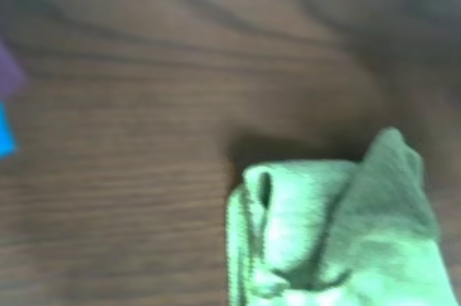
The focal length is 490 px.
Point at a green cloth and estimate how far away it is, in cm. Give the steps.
Position in the image: (337, 269)
Opposite edges: (229, 278), (437, 225)
Size in the image = √((437 − 229)² + (278 − 225)²) = 215 px
True size ≈ 12.9 cm
Depth = focal length × true size ÷ size in the image = 490 × 12.9 ÷ 215 = 29.4 cm
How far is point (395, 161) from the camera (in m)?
0.296
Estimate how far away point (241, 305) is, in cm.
29.5
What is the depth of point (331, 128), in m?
0.353
